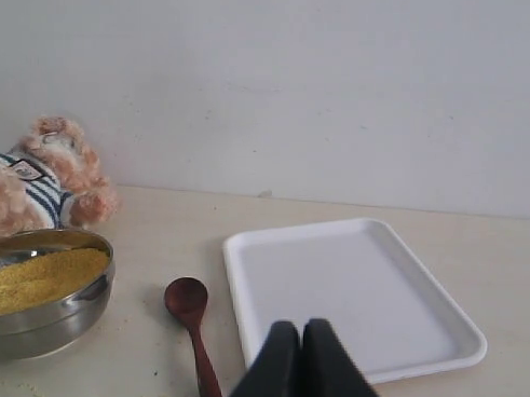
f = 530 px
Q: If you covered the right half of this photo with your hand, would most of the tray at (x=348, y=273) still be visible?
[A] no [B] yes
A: [A] no
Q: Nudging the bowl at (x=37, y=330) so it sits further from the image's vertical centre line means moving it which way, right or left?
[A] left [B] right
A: [A] left
